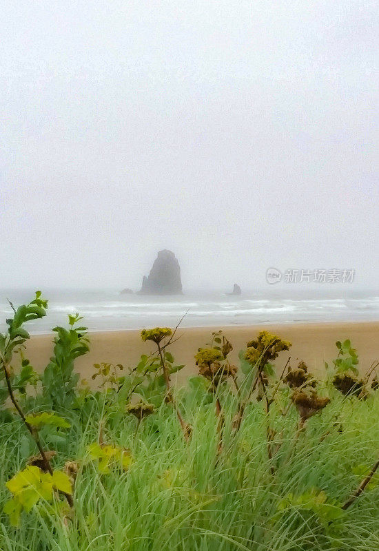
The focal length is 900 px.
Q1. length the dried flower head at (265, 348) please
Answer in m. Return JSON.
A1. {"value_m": 0.11}

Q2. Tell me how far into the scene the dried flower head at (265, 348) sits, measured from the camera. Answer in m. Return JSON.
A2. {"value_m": 2.11}

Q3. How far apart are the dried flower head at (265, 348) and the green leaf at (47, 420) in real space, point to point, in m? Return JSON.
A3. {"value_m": 0.62}

